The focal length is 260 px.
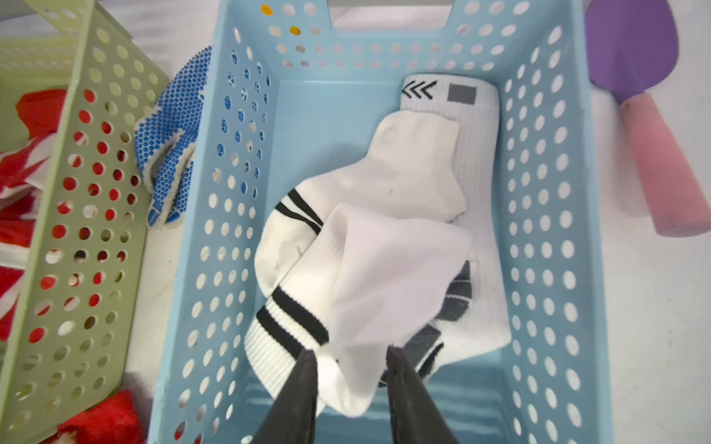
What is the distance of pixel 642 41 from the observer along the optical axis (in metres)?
0.216

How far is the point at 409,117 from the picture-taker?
0.209 meters

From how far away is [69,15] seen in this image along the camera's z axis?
18.9cm

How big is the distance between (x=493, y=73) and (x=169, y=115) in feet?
0.914

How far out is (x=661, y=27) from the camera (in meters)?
0.214

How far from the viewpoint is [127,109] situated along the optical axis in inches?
8.04

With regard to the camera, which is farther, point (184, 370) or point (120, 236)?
point (120, 236)

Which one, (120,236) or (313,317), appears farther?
(120,236)

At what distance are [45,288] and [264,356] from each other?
14.0 centimetres

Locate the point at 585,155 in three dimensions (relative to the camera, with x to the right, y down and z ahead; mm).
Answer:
(115, -31, 134)

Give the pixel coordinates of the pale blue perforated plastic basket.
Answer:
[231, 227]

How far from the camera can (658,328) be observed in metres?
0.197

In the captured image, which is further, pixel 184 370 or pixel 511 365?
pixel 511 365

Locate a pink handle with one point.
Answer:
(668, 166)

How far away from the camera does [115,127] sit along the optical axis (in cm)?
19.5

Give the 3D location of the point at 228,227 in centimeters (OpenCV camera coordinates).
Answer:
(-8.5, 0.3, 17.4)

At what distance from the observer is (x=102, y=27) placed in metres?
0.180

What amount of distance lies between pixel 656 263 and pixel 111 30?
0.436 metres

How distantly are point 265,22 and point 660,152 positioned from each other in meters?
0.289
